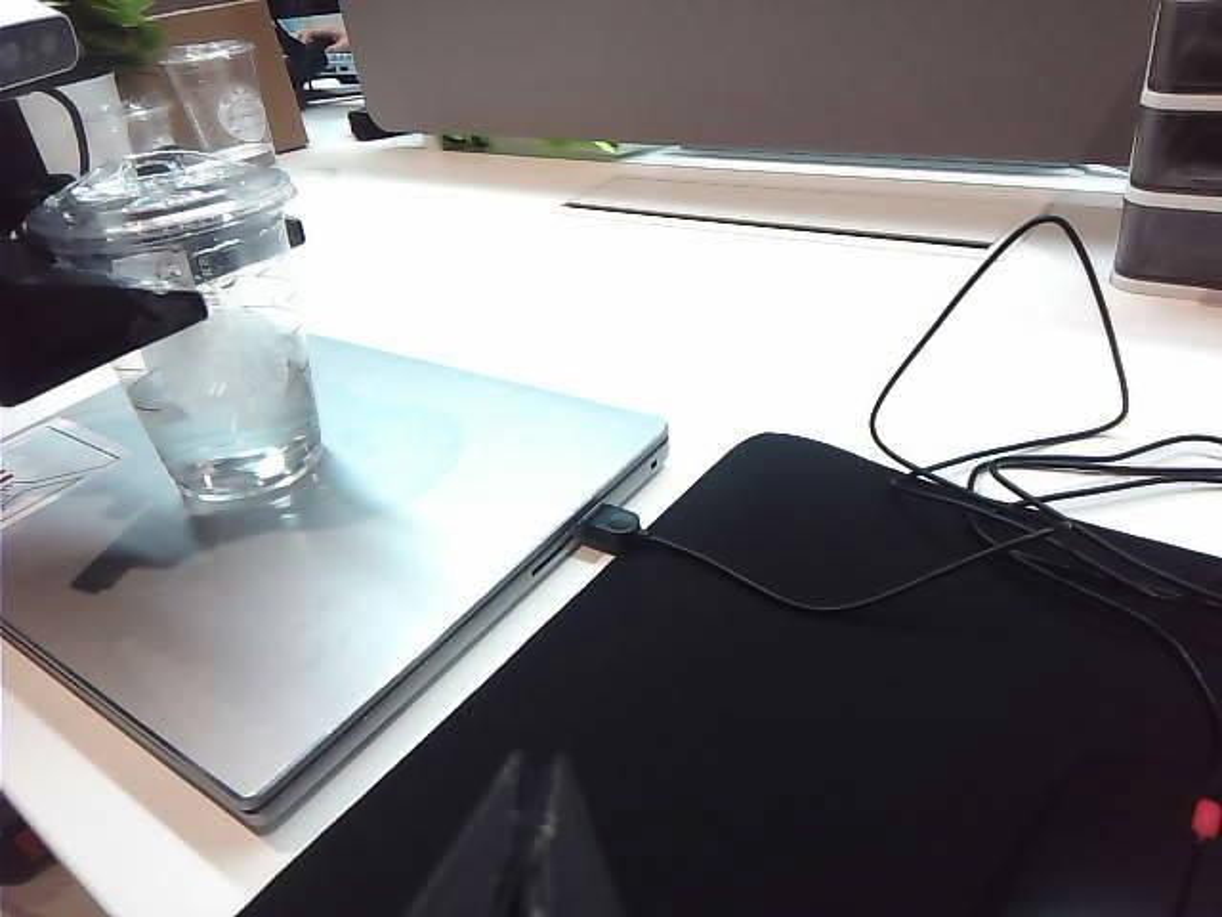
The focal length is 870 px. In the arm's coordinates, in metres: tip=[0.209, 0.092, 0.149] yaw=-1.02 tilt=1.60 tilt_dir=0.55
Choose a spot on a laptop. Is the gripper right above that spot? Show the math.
Laptop: pixel (252, 639)
Where the gripper would land: below the image
Gap right in the image: about -0.134 m
Gap up in the image: about 0.162 m
Image right, in the arm's axes = (cos(yaw), sin(yaw)) = (cos(-1.02), sin(-1.02)) = (0.523, -0.852)
Image up, in the arm's axes = (-sin(yaw), cos(yaw)) = (0.852, 0.523)
Move = gap right * image right + gap up * image up = -0.134 * (0.523, -0.852) + 0.162 * (0.852, 0.523) = (0.068, 0.199) m
Target = tip + move = (0.209, 0.092) + (0.068, 0.199) = (0.277, 0.291) m
Length of the move = sqrt(0.068^2 + 0.199^2) = 0.210 m
Lined up (within 0.02 m)? 0.210 >= 0.02, so no
